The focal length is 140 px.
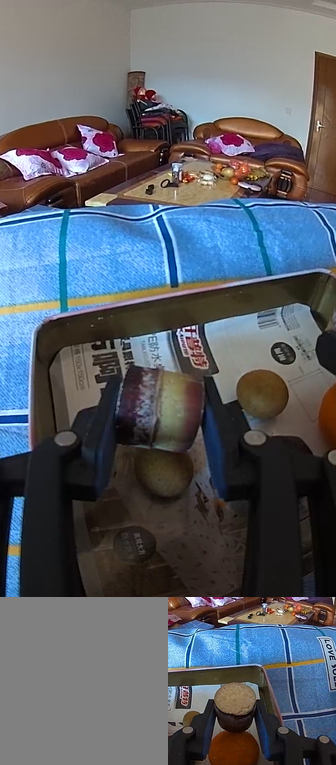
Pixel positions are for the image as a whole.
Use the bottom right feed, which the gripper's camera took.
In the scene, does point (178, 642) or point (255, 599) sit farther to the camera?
point (255, 599)

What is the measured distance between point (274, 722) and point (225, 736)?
4.9 cm

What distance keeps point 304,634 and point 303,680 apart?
81mm

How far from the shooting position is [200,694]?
0.18m

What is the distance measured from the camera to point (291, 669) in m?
0.20

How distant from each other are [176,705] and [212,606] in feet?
7.14

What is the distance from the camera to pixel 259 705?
0.11 metres

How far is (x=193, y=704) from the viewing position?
0.573 ft

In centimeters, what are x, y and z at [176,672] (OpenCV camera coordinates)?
(-10.0, -1.0, 16.5)

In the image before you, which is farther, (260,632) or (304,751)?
(260,632)

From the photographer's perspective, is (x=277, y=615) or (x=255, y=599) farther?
(x=255, y=599)

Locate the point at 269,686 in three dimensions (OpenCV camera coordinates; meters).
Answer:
(0.018, 0.006, 0.144)

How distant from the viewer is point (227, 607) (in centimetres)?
196.5

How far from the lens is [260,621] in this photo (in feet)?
4.20

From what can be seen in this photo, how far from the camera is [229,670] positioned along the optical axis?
174 mm

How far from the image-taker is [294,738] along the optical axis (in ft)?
0.24

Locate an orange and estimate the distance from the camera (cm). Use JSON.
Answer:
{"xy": [234, 752], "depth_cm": 10.4}

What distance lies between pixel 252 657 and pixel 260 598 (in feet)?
10.16
